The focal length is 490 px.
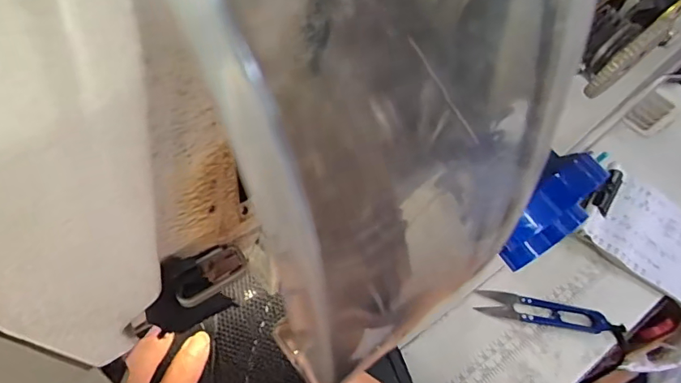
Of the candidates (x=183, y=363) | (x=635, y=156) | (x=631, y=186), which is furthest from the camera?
(x=635, y=156)

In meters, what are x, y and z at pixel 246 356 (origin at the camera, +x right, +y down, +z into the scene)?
(-0.048, 0.084, 0.248)

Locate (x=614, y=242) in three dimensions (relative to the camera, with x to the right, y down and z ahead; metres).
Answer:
(0.284, 0.052, 0.502)

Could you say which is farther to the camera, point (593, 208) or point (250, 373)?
point (593, 208)

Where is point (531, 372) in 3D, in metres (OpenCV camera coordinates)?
(0.172, 0.163, 0.437)

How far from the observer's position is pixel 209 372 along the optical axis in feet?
0.798

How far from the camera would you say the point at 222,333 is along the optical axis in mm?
247

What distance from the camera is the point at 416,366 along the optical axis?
43.8cm

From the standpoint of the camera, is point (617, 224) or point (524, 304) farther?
point (617, 224)

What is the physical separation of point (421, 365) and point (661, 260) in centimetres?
27.8

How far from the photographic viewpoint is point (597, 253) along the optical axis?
0.503 meters

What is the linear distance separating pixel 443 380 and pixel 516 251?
35.4 cm

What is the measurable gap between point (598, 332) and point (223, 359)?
1.205 feet

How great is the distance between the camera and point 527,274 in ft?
1.573

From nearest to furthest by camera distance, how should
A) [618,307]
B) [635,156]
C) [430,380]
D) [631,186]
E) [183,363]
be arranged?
1. [183,363]
2. [430,380]
3. [618,307]
4. [631,186]
5. [635,156]

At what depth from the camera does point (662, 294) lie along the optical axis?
0.480 meters

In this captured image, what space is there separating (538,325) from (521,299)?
0.028 metres

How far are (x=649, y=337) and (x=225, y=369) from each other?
0.453 metres

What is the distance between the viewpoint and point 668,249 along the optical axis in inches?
20.01

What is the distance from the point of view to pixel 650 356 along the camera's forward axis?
1.613ft

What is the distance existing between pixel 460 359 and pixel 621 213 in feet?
0.809

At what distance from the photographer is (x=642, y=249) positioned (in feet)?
1.643

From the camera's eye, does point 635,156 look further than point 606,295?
Yes
